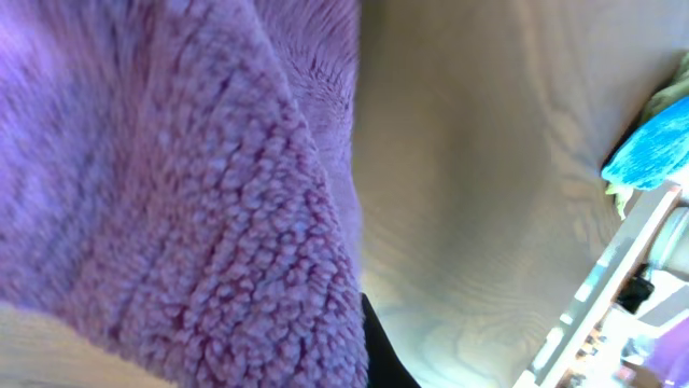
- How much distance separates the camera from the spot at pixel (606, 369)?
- Looks like 94.7 centimetres.
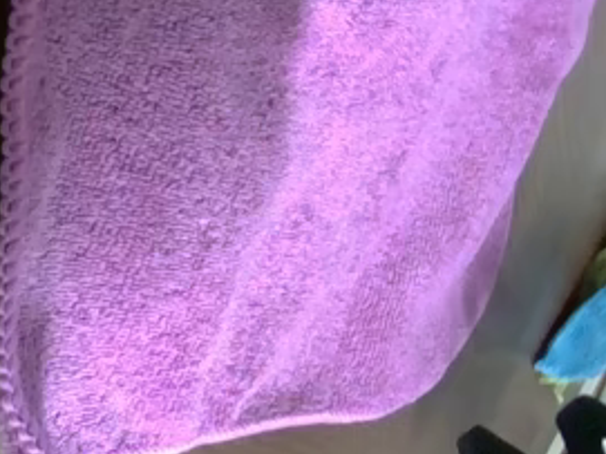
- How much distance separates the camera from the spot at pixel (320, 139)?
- Looks like 18.7 centimetres.
